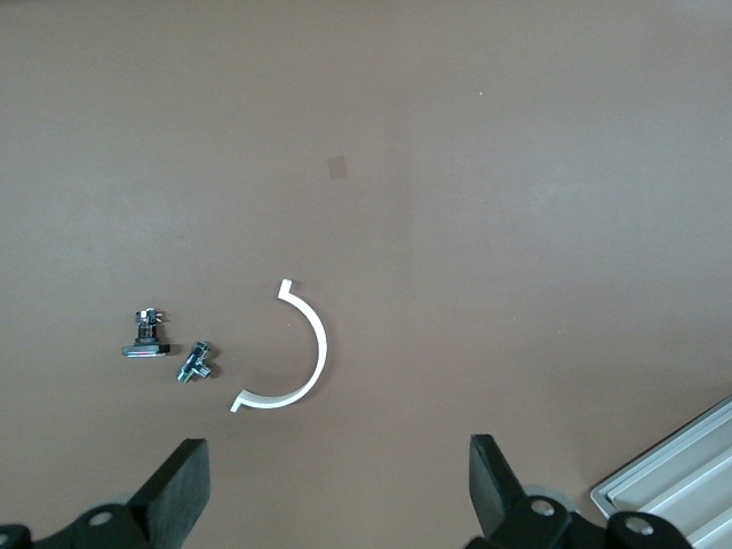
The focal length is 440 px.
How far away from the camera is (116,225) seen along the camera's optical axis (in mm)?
619

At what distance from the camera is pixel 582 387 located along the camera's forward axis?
0.604 metres

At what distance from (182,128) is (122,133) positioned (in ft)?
0.279

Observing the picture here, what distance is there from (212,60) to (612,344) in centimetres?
67.1

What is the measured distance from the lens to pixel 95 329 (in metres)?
0.627

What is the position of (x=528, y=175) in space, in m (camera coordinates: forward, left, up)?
(0.595, -0.214, 0.140)

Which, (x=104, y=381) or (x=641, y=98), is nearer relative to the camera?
(x=641, y=98)

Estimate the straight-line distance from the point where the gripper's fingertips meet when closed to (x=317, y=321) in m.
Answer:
0.445

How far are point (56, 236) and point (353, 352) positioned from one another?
453mm

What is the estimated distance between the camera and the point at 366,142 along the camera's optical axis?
60.1cm

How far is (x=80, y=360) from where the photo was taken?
630 millimetres

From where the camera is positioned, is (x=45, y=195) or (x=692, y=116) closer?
(x=692, y=116)

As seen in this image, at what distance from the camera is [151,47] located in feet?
1.984

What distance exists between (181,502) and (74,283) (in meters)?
0.618

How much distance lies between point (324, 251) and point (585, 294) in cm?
35.9

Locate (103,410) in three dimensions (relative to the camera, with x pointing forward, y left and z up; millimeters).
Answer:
(632, 383, -188)

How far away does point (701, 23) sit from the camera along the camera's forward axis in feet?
1.887

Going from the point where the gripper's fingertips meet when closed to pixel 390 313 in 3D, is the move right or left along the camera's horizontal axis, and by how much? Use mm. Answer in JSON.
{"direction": "right", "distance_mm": 39}

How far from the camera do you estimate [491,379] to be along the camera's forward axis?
60.9 cm

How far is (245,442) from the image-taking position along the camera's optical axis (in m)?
0.627

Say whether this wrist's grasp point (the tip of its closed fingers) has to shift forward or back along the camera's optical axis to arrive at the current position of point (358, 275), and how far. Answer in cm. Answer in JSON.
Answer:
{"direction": "forward", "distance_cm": 44.5}

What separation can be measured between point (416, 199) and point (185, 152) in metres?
0.325

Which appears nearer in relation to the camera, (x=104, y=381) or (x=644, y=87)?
(x=644, y=87)

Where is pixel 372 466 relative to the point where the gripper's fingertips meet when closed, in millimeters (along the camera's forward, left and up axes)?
(457, -14, -200)

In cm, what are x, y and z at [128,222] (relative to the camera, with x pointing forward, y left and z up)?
(61.8, 33.8, 8.0)
